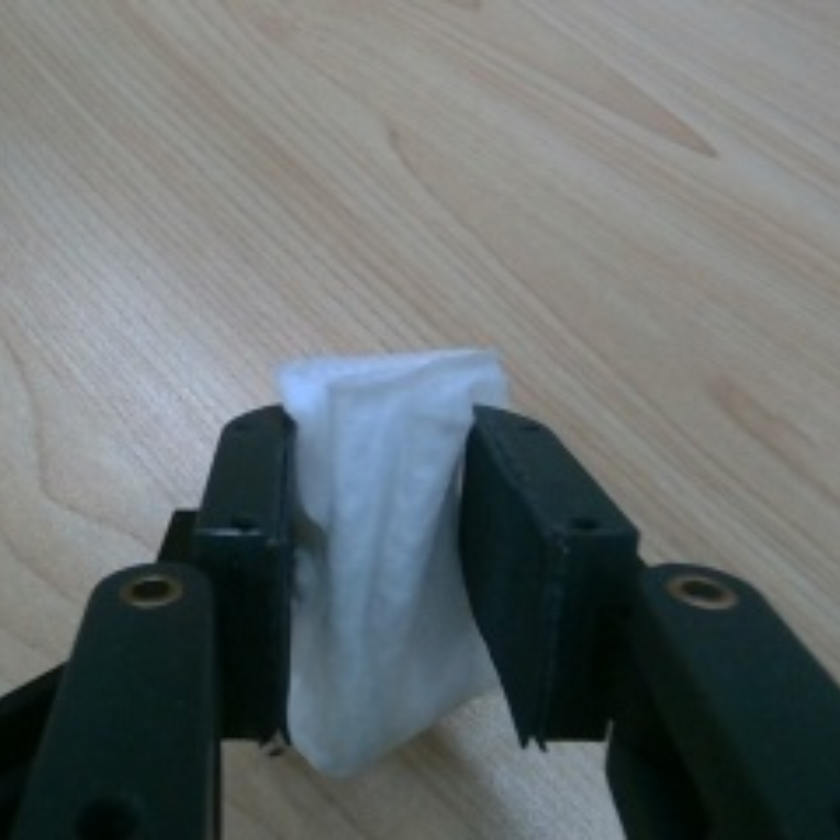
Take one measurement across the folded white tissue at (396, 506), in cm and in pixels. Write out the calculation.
Physical size ≈ 4.8 cm
Opposite edges: (392, 356), (404, 740)
Size in pixels = √((404 − 392)² + (740 − 356)²) = 384 px
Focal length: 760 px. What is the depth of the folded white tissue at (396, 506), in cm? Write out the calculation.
Depth = focal length × physical size / size in pixels = 760 × 4.8 / 384 = 9.5 cm
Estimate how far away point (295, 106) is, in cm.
18.2
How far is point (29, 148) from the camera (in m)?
0.18
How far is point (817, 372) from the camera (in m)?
0.15
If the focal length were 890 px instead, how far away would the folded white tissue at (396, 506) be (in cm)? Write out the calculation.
Depth = focal length × physical size / size in pixels = 890 × 4.8 / 384 = 11.1 cm
